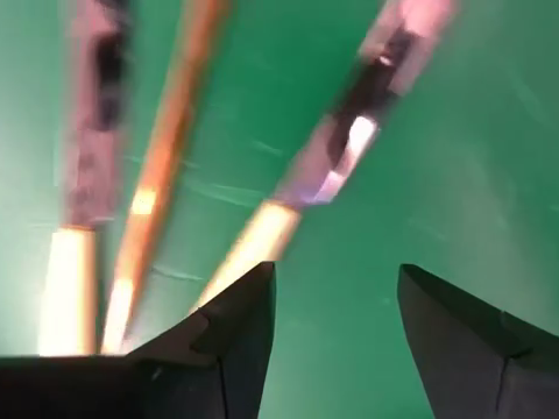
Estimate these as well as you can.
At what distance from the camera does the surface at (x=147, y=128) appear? 133 millimetres
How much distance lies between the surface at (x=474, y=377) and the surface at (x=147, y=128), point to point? 121 millimetres
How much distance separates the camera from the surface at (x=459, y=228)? 136 millimetres
